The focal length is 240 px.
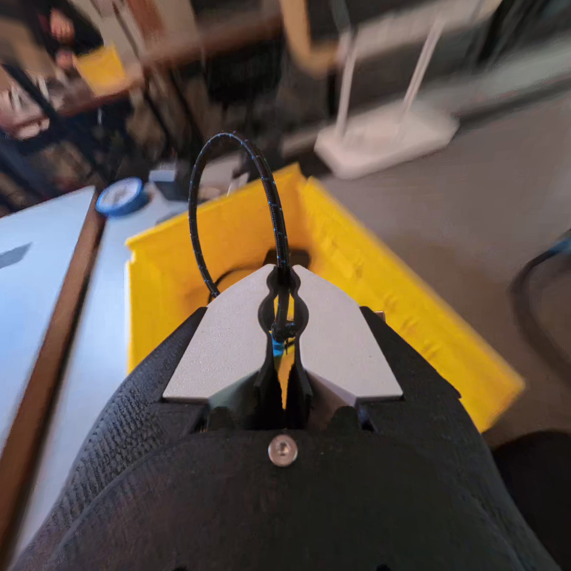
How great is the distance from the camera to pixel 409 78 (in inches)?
87.74

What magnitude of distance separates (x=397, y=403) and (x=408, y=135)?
0.55m

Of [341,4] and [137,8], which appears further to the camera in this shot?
[137,8]

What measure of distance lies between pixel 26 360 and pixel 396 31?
0.62m

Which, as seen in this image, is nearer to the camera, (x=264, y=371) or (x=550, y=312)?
(x=264, y=371)

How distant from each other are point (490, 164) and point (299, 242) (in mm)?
334

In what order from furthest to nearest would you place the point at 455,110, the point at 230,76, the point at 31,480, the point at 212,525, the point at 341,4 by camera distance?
the point at 230,76, the point at 455,110, the point at 341,4, the point at 31,480, the point at 212,525

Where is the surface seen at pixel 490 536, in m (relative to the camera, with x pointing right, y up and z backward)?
(0.033, -0.041, -0.039)

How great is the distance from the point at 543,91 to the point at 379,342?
0.73 m

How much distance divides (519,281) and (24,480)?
0.54 m

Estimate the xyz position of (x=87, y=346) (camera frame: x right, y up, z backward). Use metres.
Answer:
(-0.261, -0.080, -0.315)

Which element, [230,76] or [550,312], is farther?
[230,76]

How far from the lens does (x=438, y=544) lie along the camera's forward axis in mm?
38

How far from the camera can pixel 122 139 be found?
5.681 feet

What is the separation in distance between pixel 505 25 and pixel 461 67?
1.553ft

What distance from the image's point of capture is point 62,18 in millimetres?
1348

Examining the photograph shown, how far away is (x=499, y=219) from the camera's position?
0.32 m

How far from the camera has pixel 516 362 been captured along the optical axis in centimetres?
22.5

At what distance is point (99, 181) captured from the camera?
6.778 ft

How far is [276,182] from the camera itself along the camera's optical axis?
0.28m

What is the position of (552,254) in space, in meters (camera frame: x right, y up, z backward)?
(0.274, 0.032, -0.246)

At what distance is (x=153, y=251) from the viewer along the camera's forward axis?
0.914 feet

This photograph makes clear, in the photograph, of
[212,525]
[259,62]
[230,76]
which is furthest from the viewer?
[230,76]
